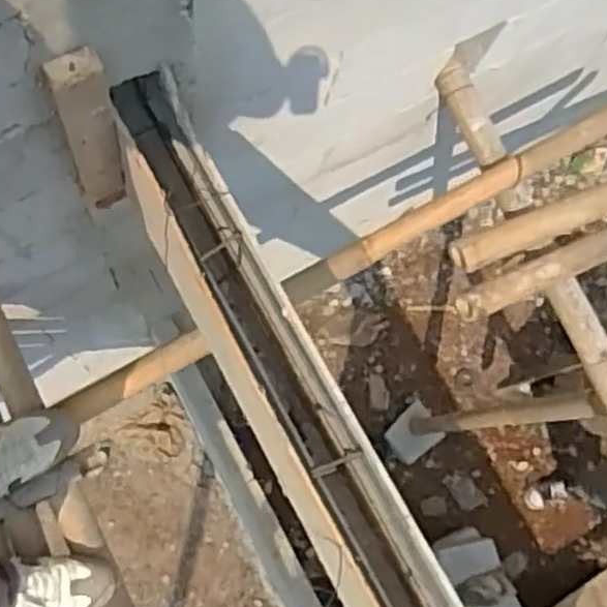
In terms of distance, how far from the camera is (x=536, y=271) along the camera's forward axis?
4.973ft

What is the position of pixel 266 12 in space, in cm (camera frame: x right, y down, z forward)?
(-4.9, -37.1, 95.5)

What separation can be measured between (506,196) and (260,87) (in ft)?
2.235

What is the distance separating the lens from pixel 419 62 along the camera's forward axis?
144.3cm

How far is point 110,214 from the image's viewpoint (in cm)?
128.8

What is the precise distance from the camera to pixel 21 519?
1254mm

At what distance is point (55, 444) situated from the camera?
123.4 centimetres

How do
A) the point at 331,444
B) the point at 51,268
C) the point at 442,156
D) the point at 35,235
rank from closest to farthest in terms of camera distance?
the point at 331,444 → the point at 35,235 → the point at 51,268 → the point at 442,156

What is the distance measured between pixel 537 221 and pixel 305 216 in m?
0.815

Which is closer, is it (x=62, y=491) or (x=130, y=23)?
(x=130, y=23)

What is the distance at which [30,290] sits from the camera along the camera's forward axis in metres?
1.469

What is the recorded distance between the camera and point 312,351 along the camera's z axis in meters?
0.894

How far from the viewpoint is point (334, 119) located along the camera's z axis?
1.505 metres

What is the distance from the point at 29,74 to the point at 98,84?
0.251 feet

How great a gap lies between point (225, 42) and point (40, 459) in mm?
740

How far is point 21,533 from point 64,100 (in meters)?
0.791

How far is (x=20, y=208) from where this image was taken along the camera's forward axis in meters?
1.091

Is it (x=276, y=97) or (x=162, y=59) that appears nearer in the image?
(x=162, y=59)

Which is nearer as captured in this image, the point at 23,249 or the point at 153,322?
the point at 23,249

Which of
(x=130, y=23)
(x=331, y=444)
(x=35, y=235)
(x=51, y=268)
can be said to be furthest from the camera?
(x=51, y=268)

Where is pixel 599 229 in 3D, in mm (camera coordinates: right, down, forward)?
(565, -148, 1578)

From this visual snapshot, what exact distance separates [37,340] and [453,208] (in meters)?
1.099

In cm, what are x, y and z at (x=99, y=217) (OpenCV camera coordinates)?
(-36.1, -15.3, 129.3)
